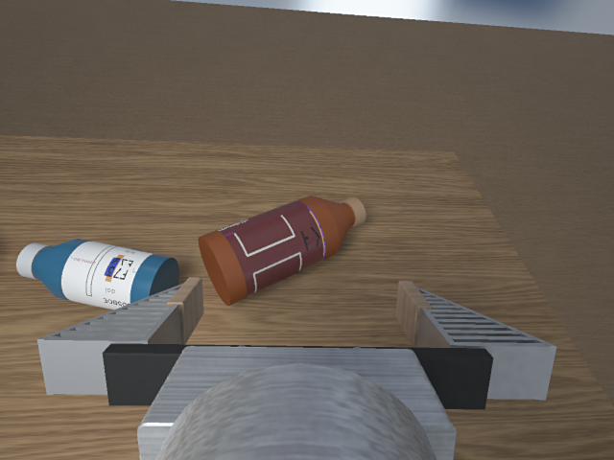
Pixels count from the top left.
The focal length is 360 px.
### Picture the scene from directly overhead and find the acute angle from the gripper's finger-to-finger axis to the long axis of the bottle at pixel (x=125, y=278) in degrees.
10°.

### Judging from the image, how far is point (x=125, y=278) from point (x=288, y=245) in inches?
5.1 inches.

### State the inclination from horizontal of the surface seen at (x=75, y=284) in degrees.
57°.

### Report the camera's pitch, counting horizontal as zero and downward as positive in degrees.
45°.

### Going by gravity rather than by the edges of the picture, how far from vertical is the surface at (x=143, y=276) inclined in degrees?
71°.

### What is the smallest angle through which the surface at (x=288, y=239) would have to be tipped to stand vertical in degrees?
54°.

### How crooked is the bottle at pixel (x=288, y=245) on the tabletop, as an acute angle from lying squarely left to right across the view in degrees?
34°.

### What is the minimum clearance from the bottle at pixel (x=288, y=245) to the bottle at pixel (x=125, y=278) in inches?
0.9 inches.

